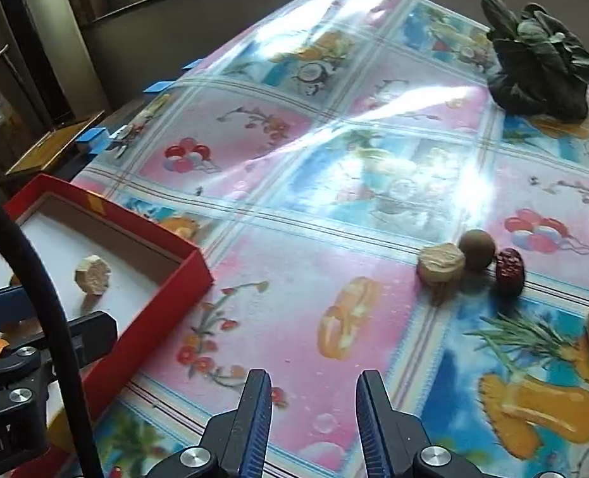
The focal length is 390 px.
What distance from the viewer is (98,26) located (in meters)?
1.583

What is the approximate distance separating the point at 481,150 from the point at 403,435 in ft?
0.904

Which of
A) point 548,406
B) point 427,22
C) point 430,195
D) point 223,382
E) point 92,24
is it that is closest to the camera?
point 548,406

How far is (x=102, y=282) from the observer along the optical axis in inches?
9.60

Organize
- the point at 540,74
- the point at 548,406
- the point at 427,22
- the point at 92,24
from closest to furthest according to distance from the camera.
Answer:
1. the point at 548,406
2. the point at 540,74
3. the point at 427,22
4. the point at 92,24

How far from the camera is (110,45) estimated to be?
1637 millimetres

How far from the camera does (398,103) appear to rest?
1.209ft

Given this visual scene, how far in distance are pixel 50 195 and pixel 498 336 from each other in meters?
0.416

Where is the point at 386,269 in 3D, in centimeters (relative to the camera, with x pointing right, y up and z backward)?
(5.4, -1.7, -22.2)

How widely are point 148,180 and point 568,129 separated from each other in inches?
15.98

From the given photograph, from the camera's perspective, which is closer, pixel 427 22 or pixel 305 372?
pixel 305 372

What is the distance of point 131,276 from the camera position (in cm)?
25.2

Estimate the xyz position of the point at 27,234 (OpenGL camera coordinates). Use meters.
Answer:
(-0.262, 0.013, -0.320)

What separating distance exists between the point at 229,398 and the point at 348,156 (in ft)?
0.697

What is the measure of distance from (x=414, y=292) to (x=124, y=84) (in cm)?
201.8

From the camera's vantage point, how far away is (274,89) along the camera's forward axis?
38.0cm

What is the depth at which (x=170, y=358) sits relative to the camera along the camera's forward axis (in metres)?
0.205

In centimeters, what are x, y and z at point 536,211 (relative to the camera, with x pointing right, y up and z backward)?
(16.6, 2.3, -23.2)

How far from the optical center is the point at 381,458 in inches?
2.95

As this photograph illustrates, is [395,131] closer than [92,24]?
Yes

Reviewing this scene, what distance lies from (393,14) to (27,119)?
1703 mm

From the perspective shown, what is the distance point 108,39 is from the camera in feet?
5.300

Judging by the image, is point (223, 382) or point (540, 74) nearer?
point (223, 382)
